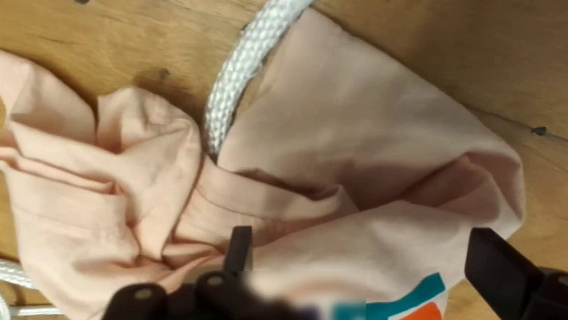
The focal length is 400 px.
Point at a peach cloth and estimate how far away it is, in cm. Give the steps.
Location: (362, 171)
Opposite edges: (9, 190), (501, 139)
Size in the image = sqrt((501 - 9)^2 + (190 - 139)^2) = 495 px
Actual size ≈ 21.8 cm
Depth = focal length * actual size / size in the image = 400 * 21.8 / 495 = 17.6 cm
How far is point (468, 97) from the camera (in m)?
0.187
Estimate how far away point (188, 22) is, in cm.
18.4
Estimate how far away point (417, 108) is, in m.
0.174
